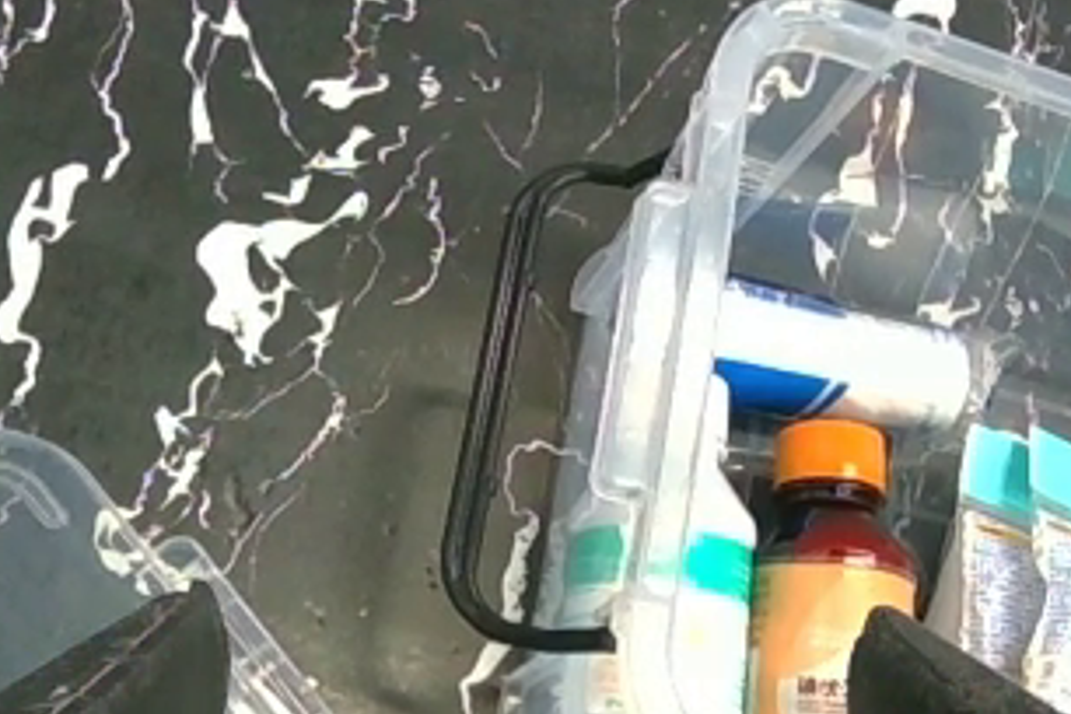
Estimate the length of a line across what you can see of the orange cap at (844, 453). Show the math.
Real size ≈ 2.8 cm
Opposite edges: (779, 451), (887, 455)
Apparent size = √((887 − 779)² + (455 − 451)²) = 108 px
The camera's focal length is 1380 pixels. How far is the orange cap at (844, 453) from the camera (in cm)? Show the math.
Distance = focal length × real size / apparent size = 1380 × 2.8 / 108 = 35.8 cm
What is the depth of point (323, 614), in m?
0.344
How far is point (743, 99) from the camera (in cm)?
27.4
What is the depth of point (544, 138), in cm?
39.6
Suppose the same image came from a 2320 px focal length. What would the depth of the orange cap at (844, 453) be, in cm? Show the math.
Distance = focal length × real size / apparent size = 2320 × 2.8 / 108 = 60.1 cm
